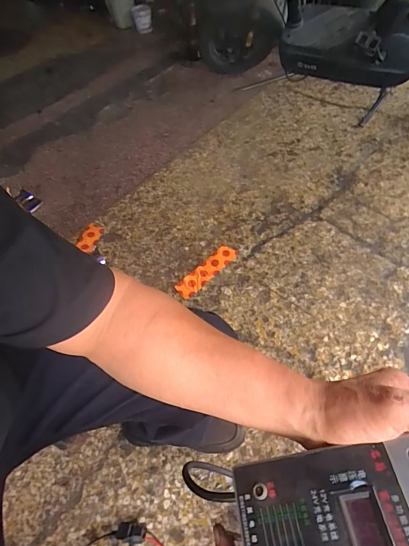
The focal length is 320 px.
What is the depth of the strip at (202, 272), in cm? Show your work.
Edges: (179, 295), (232, 248)
True size ≈ 21.2 cm
Apparent size = √((232 − 179)² + (295 − 248)²) = 71 px
Distance = focal length × true size ÷ apparent size = 320 × 21.2 ÷ 71 = 95.5 cm
